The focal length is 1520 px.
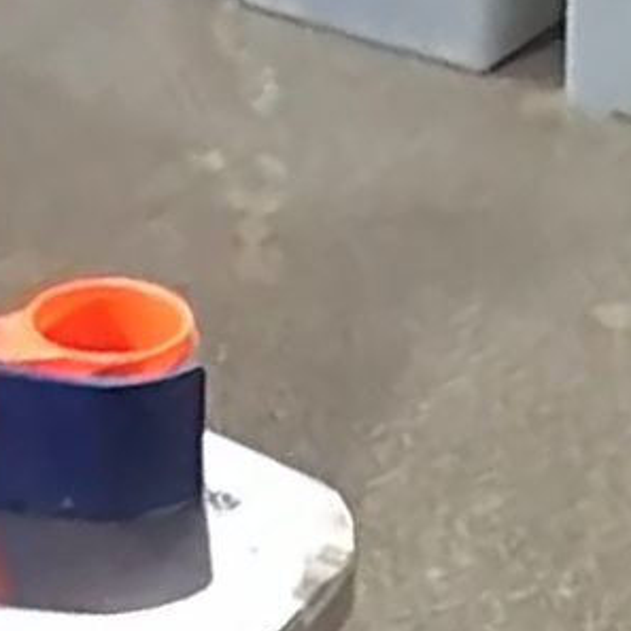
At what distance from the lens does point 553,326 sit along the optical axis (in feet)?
7.124

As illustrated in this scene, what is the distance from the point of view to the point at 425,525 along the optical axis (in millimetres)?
1799

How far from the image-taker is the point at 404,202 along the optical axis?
2.391 m

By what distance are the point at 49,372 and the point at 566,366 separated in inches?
58.04

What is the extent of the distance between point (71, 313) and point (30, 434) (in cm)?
7.3

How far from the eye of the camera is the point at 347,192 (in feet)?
8.015

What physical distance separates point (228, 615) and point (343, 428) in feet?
4.224

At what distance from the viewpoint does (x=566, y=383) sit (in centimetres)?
206.7

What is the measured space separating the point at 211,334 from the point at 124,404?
1471 millimetres

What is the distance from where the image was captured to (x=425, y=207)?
7.831 ft

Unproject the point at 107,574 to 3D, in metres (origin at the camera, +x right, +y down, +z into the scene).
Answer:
(-0.097, 0.120, 0.704)

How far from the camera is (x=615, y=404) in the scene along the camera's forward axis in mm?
2026

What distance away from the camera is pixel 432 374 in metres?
2.048

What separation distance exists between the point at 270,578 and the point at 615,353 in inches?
59.88

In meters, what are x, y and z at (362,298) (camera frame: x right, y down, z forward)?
(0.067, -0.024, 2.191)

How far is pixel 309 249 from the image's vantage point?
92.04 inches

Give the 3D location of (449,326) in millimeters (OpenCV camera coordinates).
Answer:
(188, 15, 2140)

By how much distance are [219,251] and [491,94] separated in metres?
0.684
